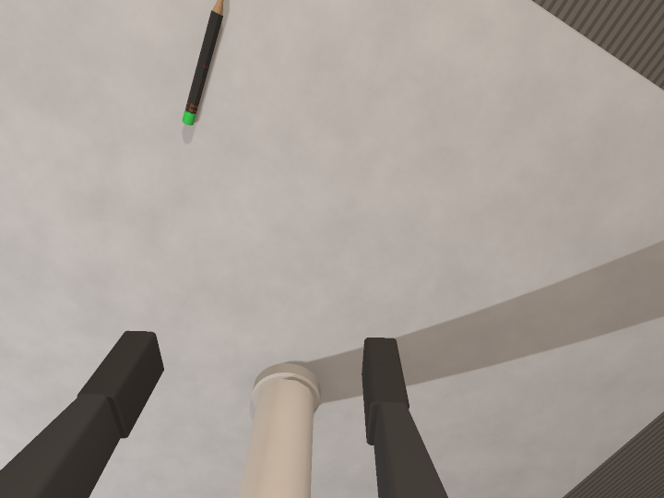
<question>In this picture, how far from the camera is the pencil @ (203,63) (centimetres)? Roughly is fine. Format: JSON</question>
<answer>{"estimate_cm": 35}</answer>
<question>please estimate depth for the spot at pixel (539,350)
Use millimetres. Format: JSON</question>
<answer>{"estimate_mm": 503}</answer>
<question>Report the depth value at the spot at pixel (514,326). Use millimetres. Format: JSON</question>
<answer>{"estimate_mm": 486}</answer>
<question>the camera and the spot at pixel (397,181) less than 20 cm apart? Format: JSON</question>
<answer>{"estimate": false}</answer>
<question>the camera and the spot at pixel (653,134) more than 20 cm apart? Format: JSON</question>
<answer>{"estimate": true}</answer>
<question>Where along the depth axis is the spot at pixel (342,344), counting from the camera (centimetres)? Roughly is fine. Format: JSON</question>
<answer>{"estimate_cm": 49}</answer>
